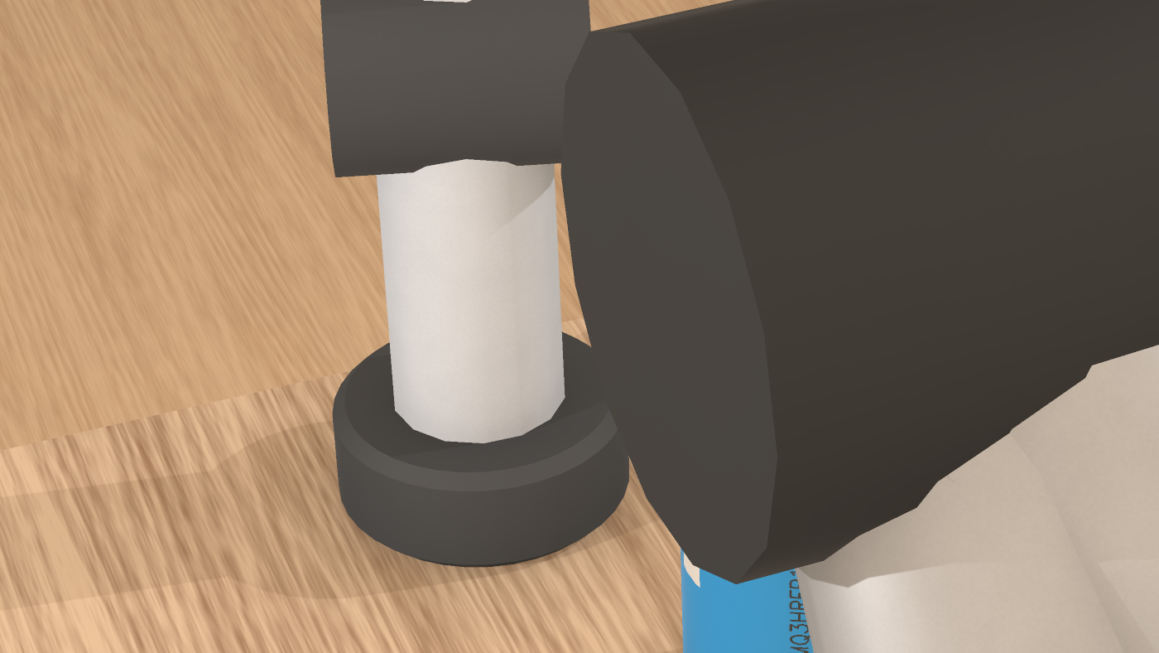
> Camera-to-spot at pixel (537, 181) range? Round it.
102 cm
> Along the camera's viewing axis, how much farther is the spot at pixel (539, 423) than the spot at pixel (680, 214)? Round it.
43 cm
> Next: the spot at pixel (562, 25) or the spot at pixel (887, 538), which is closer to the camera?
the spot at pixel (887, 538)
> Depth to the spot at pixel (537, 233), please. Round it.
103 cm
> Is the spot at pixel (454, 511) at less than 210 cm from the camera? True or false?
true
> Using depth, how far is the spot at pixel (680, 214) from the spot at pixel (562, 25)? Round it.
36 cm
